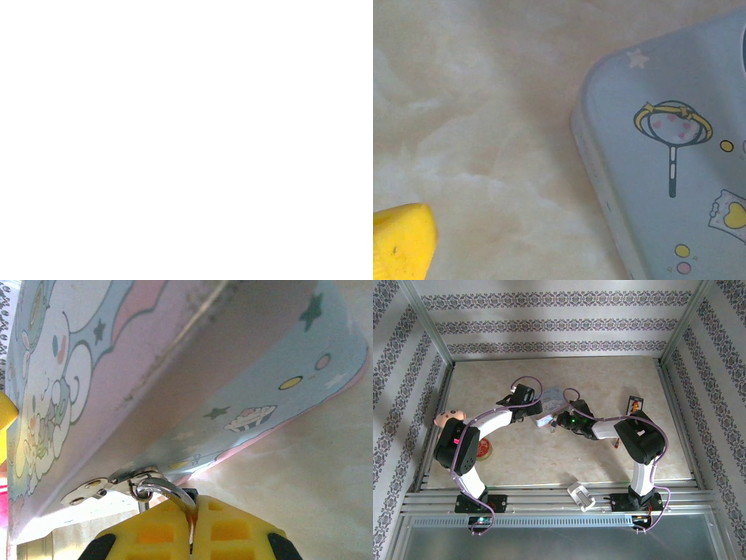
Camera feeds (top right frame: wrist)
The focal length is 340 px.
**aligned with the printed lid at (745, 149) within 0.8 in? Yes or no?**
no

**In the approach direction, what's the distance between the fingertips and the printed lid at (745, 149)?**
About 11 mm along the axis.

